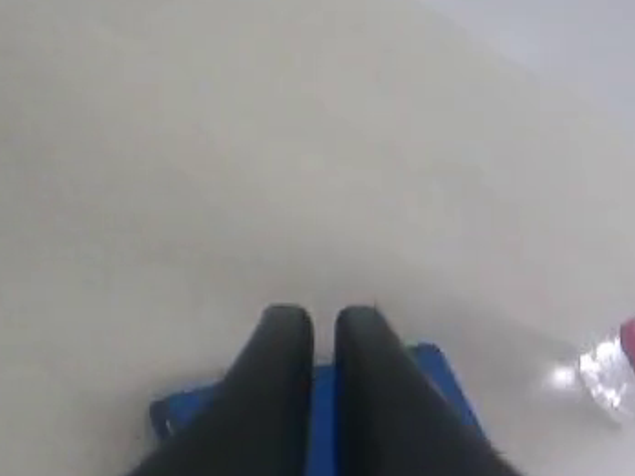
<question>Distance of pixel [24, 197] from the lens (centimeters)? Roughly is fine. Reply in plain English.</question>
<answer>In camera coordinates, pixel [24, 197] has a depth of 37 centimeters.</answer>
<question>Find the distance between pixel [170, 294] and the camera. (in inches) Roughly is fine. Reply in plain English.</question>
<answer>Relative to the camera, pixel [170, 294] sits at a depth of 15 inches.</answer>
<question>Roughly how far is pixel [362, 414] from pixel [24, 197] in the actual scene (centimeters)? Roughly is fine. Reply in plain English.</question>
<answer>Measured in 3D, the distance from pixel [362, 414] to pixel [24, 197] is 31 centimeters.</answer>
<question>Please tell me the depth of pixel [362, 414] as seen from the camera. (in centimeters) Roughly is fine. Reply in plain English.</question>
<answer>The range from the camera to pixel [362, 414] is 9 centimeters.</answer>
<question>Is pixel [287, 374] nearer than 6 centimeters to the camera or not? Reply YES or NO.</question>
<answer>NO</answer>
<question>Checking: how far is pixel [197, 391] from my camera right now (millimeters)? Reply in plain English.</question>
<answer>Pixel [197, 391] lies at roughly 369 millimeters from the camera.</answer>
